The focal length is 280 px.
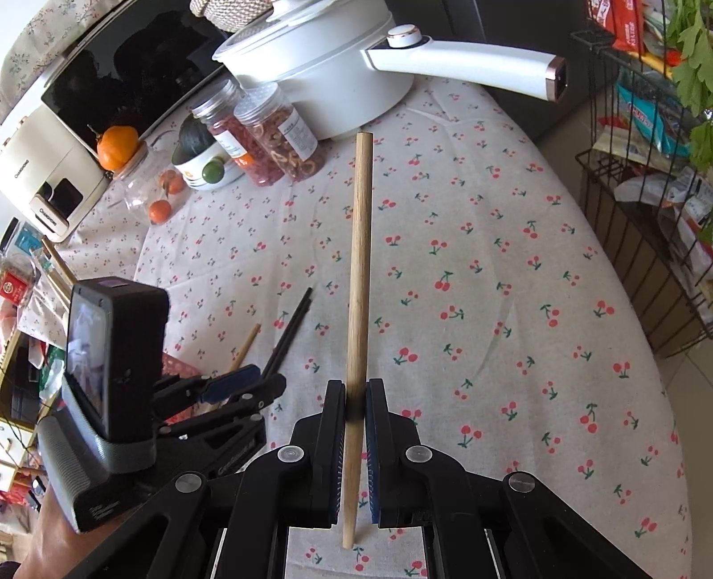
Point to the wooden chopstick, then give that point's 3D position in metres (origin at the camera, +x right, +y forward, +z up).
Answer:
(247, 341), at (-0.105, 0.300, -0.040)

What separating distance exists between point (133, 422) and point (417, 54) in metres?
0.35

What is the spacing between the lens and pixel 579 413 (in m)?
0.16

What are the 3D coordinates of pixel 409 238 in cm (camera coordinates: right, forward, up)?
(4.6, 28.3, 5.4)

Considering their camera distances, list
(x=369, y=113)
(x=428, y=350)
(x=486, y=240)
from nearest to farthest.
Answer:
(x=428, y=350)
(x=486, y=240)
(x=369, y=113)

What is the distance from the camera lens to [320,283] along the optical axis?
0.30 metres

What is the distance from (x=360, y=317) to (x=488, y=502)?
7.5 cm

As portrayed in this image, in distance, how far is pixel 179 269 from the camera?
406 millimetres

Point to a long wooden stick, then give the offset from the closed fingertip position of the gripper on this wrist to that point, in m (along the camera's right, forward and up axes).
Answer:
(359, 267), offset (-0.001, -0.010, 0.048)

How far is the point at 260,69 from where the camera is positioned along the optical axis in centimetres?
28.7

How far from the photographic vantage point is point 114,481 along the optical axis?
9.3 cm

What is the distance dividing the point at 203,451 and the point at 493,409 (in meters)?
0.17

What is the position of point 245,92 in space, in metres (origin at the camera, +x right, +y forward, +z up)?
(-0.132, 0.315, 0.243)

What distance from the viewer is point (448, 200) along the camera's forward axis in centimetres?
28.5

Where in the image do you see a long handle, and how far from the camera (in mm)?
(475, 65), 217 mm

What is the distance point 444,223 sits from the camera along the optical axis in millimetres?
275

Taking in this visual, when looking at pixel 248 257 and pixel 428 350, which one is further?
pixel 248 257

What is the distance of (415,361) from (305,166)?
0.27m

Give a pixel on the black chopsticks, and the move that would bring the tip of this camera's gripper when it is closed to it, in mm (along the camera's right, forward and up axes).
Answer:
[290,330], offset (-61, 156, 10)

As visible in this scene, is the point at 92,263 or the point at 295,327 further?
the point at 92,263

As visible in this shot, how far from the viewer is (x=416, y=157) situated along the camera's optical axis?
325mm
